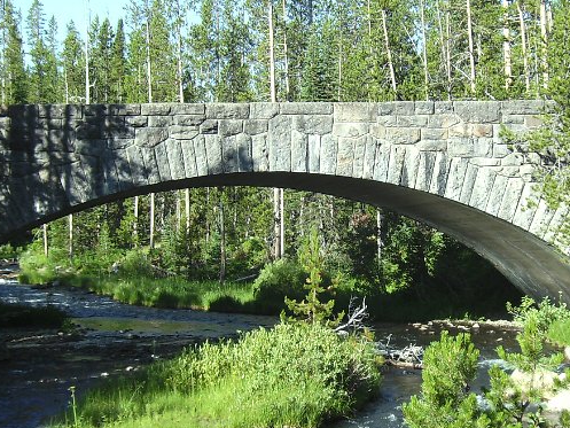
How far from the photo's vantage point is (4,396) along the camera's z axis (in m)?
10.2

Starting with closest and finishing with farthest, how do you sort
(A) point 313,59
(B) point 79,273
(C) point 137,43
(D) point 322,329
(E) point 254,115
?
(D) point 322,329, (E) point 254,115, (B) point 79,273, (A) point 313,59, (C) point 137,43

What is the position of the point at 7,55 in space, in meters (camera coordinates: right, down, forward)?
(-16.06, -9.16, 48.80)

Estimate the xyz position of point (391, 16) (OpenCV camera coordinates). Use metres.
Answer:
(3.89, -7.21, 31.14)

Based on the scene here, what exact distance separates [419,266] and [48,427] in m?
13.7

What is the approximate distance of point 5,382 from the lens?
36.2ft

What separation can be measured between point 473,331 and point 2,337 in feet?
28.1

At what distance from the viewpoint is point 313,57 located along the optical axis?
33.4 m

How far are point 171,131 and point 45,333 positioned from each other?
554cm

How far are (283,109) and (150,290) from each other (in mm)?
11036

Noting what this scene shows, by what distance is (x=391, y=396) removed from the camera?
411 inches

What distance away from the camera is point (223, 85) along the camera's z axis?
35572 millimetres

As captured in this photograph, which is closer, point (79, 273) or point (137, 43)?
point (79, 273)

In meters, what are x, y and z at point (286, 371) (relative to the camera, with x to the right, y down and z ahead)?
(0.01, 1.77, 9.61)

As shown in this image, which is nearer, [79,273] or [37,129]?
[37,129]

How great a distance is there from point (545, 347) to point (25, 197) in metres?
8.05

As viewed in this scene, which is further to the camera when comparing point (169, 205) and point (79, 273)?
point (169, 205)

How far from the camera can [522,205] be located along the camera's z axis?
43.0 ft

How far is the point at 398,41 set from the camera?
98.7ft

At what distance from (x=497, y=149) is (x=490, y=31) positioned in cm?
1744

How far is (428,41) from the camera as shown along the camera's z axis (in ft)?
132

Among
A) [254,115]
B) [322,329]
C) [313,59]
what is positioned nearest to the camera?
[322,329]

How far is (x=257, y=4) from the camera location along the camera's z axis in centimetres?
3072
